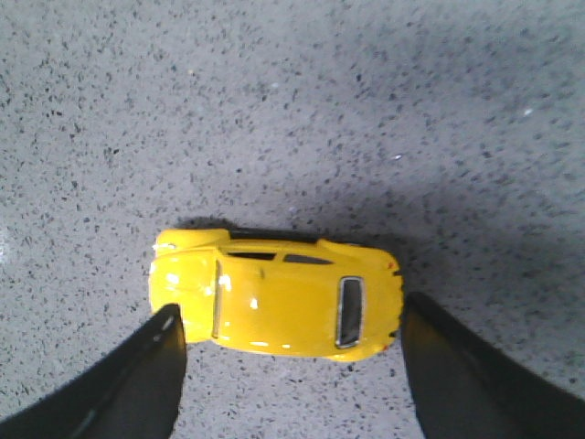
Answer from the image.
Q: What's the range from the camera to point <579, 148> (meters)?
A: 0.180m or so.
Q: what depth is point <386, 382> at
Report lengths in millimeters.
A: It's 194mm away.
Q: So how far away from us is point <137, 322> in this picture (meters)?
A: I'd say 0.209m.
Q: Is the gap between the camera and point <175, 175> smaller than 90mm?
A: No
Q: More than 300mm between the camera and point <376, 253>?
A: No
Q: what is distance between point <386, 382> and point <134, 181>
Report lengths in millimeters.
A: Best guess: 143mm.
